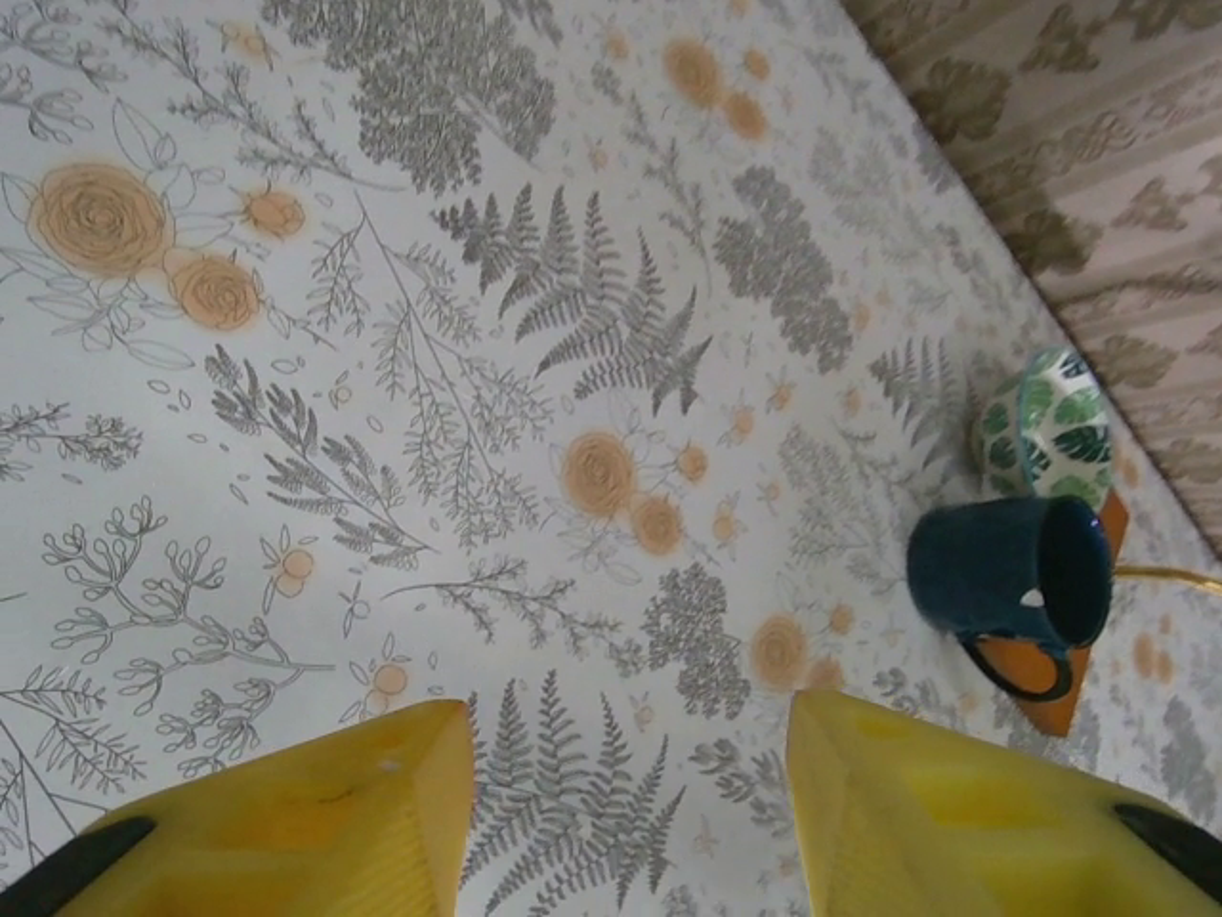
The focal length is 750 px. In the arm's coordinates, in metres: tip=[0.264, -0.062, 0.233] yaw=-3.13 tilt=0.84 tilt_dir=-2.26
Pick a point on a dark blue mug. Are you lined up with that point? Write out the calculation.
Dark blue mug: pixel (1003, 574)
Spot straight below the gripper: (280, 631)
Gap right in the picture ≈ 0.362 m
Gap up in the picture ≈ 0.017 m
Picture right, in the arm's axes = (cos(yaw), sin(yaw)) = (cos(-3.13), sin(-3.13)) = (-1.000, -0.012)
Picture up, in the arm's axes = (-sin(yaw), cos(yaw)) = (0.012, -1.000)
Move = gap right × picture right + gap up × picture up = 0.362 × (-1.000, -0.012) + 0.017 × (0.012, -1.000) = (-0.362, -0.021) m
Goal = tip + move = (0.264, -0.062) + (-0.362, -0.021) = (-0.098, -0.083) m
Length of the move = √((-0.362)² + (-0.021)²) = 0.363 m
Lined up (within 0.02 m)? 0.363 ≥ 0.02, so no
